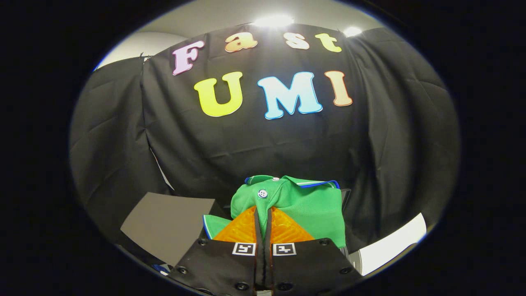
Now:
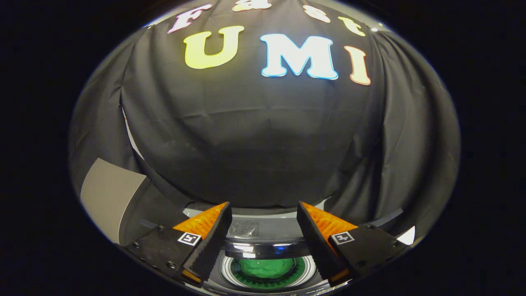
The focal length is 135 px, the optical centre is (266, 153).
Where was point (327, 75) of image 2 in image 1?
[314, 108]
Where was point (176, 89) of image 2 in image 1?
[199, 135]
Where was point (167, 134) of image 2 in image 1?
[197, 170]
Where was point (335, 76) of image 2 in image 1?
[320, 108]
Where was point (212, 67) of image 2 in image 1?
[227, 115]
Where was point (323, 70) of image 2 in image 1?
[310, 105]
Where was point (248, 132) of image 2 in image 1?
[263, 164]
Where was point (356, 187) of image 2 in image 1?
[361, 192]
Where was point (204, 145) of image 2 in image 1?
[230, 177]
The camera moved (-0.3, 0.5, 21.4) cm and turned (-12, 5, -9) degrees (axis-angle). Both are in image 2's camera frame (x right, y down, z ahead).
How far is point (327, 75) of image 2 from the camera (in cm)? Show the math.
Match in image 1: (314, 108)
Lens distortion: too large to triangulate
Depth ≈ 48.8 cm
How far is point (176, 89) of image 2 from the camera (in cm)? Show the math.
Match in image 1: (199, 135)
Lens distortion: too large to triangulate
Depth ≈ 49.3 cm
